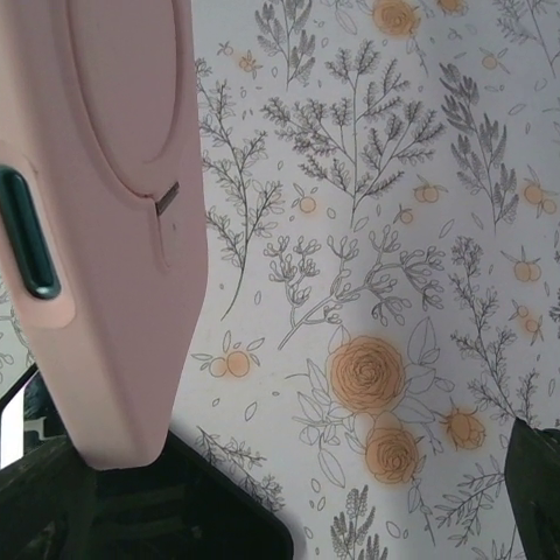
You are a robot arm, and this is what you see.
- Left or right: which way must the jaws travel to line up with the pink phone case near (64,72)?
- left
- Left or right: which way must the jaws travel to line up with the black phone?
- left
- I need the approach-axis distance from the fingertips to the black phone.
- 8.7 cm
